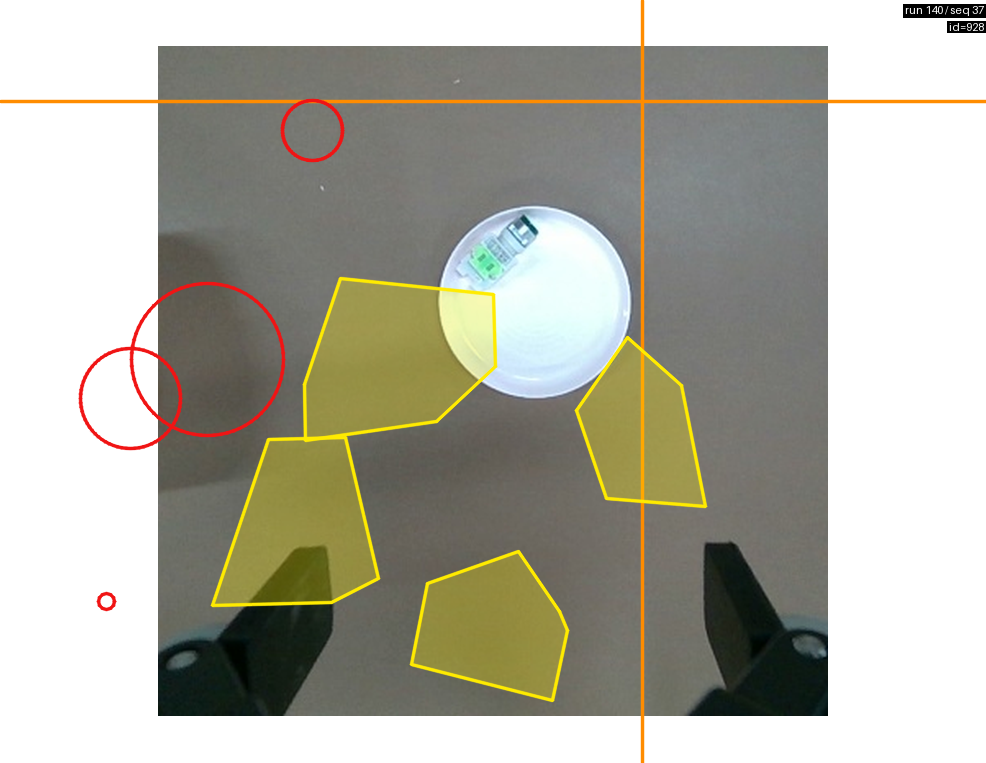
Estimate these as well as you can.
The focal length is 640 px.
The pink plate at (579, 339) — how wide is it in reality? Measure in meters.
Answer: ~0.185 m.
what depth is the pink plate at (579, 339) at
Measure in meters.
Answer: ~0.626 m.
